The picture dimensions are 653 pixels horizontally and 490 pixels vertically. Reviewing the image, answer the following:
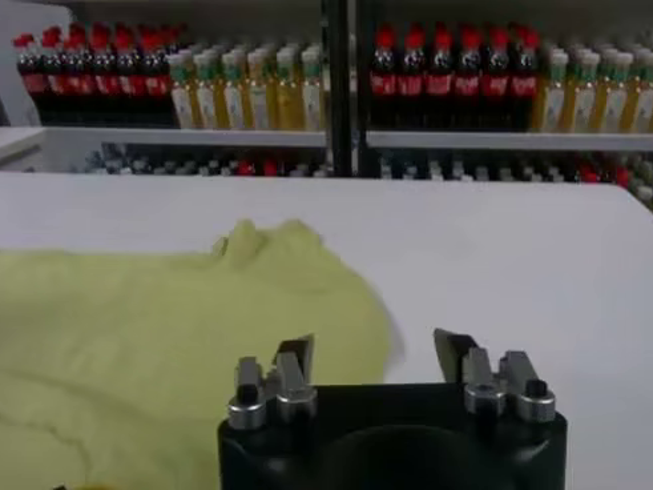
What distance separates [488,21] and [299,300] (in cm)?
120.3

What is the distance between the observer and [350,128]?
109.2 centimetres

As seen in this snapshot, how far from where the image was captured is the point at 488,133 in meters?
1.110

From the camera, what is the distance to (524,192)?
64.0 cm

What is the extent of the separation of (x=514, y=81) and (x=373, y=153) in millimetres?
449

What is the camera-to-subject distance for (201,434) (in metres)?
0.324

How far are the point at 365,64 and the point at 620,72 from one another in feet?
2.061

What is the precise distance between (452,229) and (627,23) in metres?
1.179

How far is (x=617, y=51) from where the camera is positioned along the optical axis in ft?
3.440

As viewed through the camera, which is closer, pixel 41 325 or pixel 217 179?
pixel 41 325

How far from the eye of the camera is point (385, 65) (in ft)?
3.608

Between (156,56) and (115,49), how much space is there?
4.78 inches

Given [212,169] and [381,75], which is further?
[212,169]

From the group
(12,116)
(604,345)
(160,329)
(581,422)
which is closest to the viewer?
(581,422)

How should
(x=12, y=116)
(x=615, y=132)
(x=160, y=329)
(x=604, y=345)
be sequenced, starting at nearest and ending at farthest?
(x=604, y=345)
(x=160, y=329)
(x=615, y=132)
(x=12, y=116)

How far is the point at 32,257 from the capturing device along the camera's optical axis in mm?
554

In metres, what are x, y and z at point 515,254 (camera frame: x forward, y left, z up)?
(0.506, -0.226, -0.012)

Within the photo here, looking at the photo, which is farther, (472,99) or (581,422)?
(472,99)

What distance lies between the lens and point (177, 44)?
1.283 m

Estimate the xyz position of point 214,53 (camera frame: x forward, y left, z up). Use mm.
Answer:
(1219, 298, 515)

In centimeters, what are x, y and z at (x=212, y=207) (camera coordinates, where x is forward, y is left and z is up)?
(65.5, 16.4, 5.5)

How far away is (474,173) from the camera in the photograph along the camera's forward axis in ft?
4.290

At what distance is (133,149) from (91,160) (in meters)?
0.143
